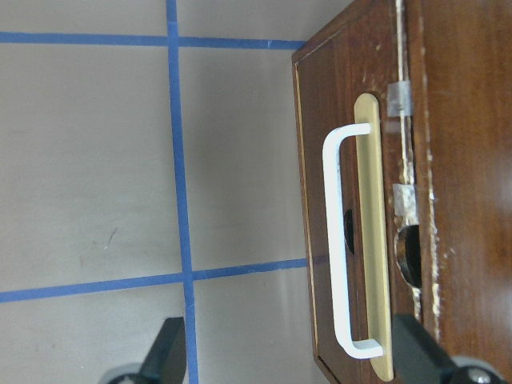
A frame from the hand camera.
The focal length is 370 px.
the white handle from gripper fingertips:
125 mm.
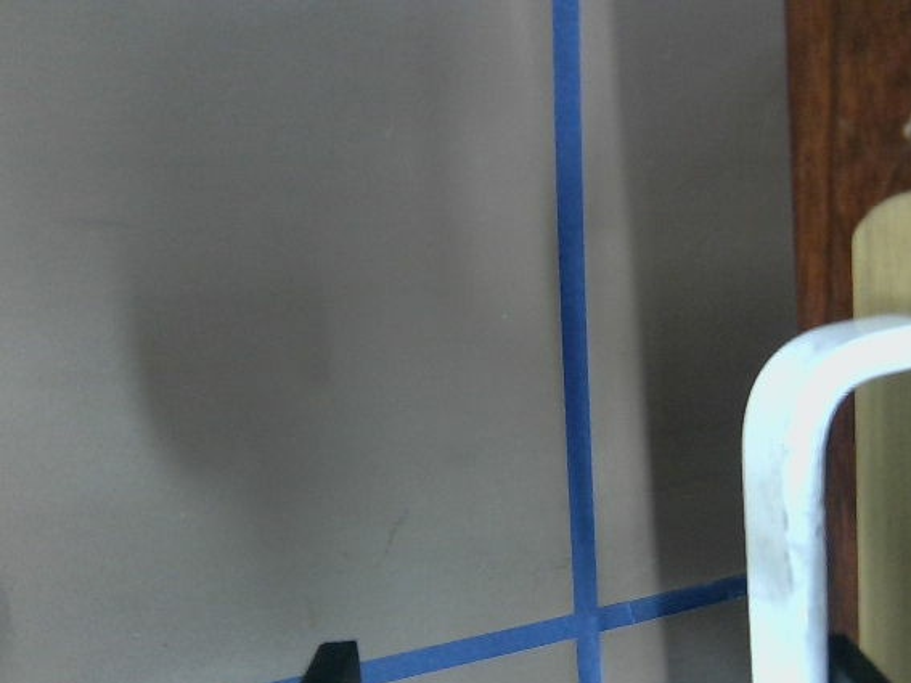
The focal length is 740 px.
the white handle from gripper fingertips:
77 mm.
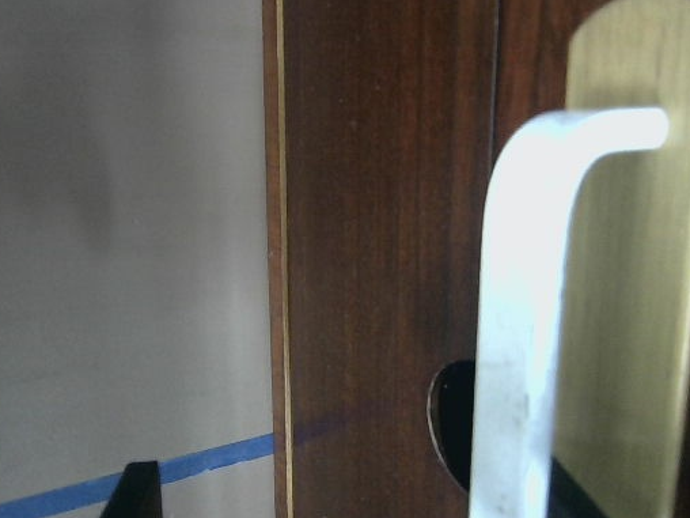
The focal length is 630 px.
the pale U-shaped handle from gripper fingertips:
92 mm.
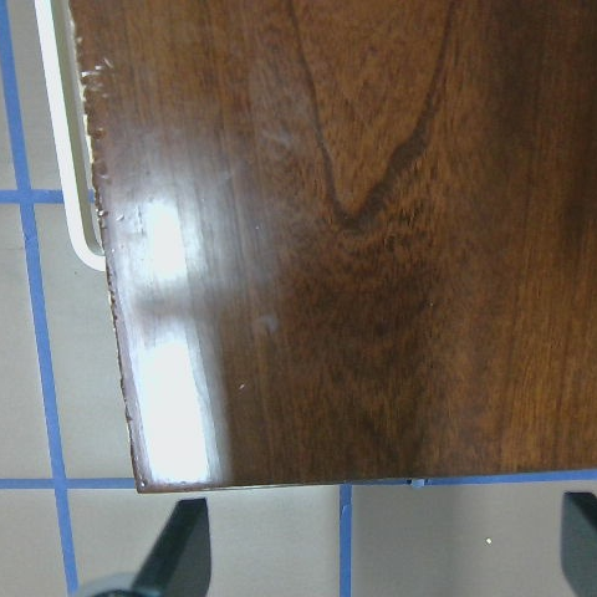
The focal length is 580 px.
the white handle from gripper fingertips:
275 mm.
